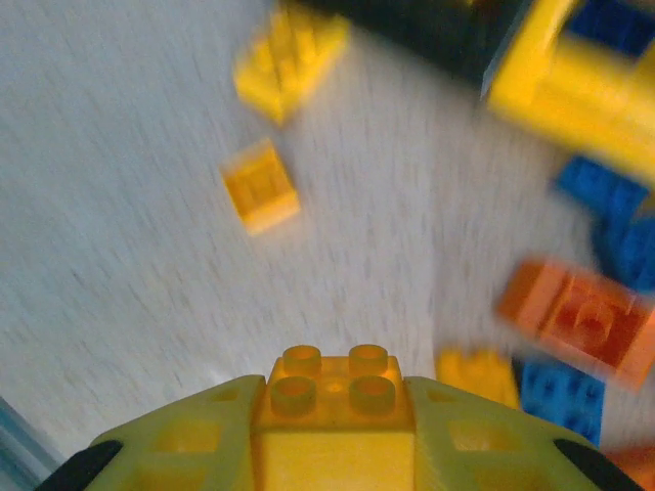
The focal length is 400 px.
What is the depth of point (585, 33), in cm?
16.2
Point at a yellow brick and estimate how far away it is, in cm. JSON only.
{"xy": [280, 71], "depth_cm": 19.7}
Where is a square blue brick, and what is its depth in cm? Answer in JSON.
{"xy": [560, 394], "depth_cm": 16.3}
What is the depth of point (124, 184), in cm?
23.3
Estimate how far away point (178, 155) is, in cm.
22.8
